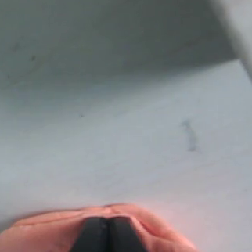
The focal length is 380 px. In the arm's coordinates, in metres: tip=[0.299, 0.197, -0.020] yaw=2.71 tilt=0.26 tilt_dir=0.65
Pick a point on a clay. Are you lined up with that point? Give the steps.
Clay: pixel (30, 251)
Going straight down, the gripper lands at: (108, 247)
Gap right in the image ≈ -0.021 m
Gap up in the image ≈ 0.006 m
Image right, in the arm's axes = (cos(yaw), sin(yaw)) = (cos(2.71), sin(2.71)) = (-0.908, 0.418)
Image up, in the arm's axes = (-sin(yaw), cos(yaw)) = (-0.418, -0.908)
Move = gap right × image right + gap up × image up = -0.021 × (-0.908, 0.418) + 0.006 × (-0.418, -0.908) = (0.017, -0.014) m
New position = tip + move = (0.299, 0.197) + (0.017, -0.014) = (0.316, 0.183) m
Distance to move = √(0.017² + (-0.014)²) = 0.022 m
Lined up (within 0.02 m)? 0.022 ≥ 0.02, so no
